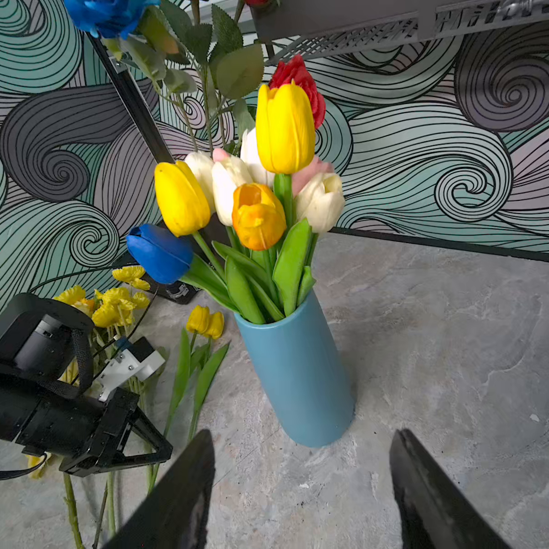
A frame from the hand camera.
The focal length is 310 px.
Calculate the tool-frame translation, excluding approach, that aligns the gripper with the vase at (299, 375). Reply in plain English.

Move 0.1 centimetres to the left and 12.5 centimetres down.

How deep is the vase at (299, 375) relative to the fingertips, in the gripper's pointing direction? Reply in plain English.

15.8 centimetres from the fingertips.

